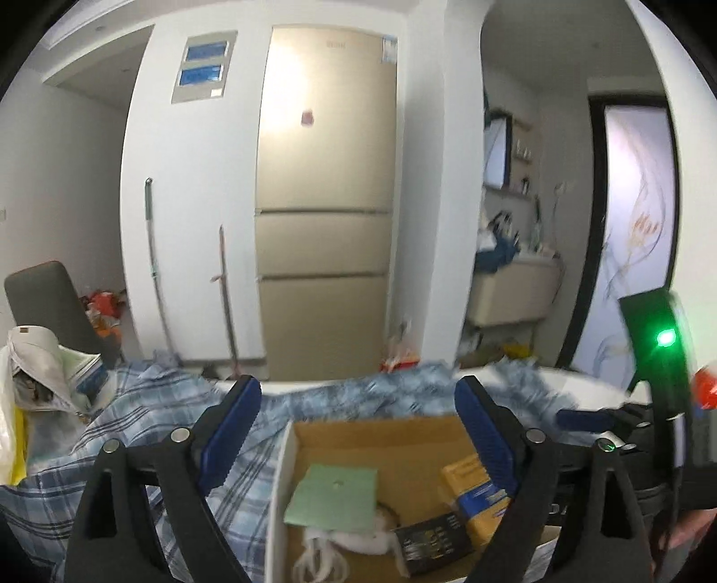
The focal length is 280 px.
<question>Which has more distance from the camera: the point at (451, 188) or the point at (545, 388)?</question>
<answer>The point at (451, 188)</answer>
<question>Depth check: which is nearer the camera, the point at (335, 319) or the point at (516, 124)?</question>
<answer>The point at (335, 319)</answer>
<question>Is the point at (394, 279) or is the point at (217, 106) the farther one from the camera?</question>
<answer>The point at (394, 279)</answer>
<question>What is the distance between the camera and the point at (252, 360)? Write numbers in words.</question>
<answer>One thousand six hundred thirty-five millimetres</answer>
